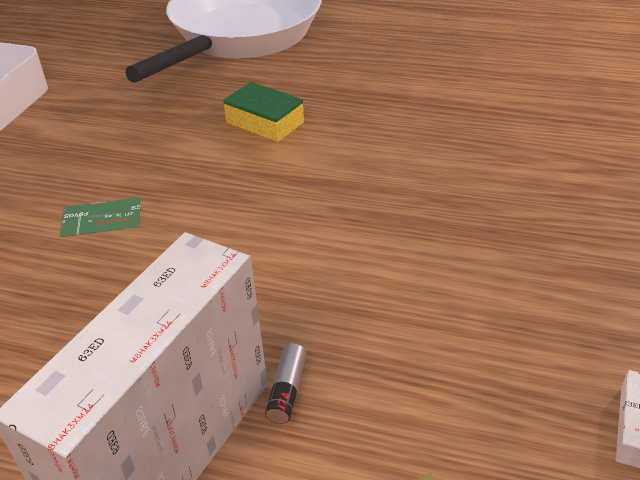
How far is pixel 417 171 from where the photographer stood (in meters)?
0.875

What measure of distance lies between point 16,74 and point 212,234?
0.404 metres

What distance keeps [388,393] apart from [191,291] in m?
0.210

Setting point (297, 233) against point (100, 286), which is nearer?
point (100, 286)

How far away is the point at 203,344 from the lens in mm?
523

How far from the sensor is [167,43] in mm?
1156

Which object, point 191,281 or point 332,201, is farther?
point 332,201

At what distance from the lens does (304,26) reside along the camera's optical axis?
111.3 centimetres

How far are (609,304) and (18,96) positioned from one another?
0.783 m

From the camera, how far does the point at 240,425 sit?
61.4cm

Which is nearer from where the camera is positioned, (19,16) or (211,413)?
(211,413)

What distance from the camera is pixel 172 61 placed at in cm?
100.0

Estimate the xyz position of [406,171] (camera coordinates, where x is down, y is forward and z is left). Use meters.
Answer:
(-0.081, 0.876, -0.102)

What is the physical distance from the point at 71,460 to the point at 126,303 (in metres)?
0.119

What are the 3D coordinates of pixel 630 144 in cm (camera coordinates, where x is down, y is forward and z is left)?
(-11.6, 90.1, -37.6)

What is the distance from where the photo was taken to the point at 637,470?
569mm

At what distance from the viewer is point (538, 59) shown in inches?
42.22
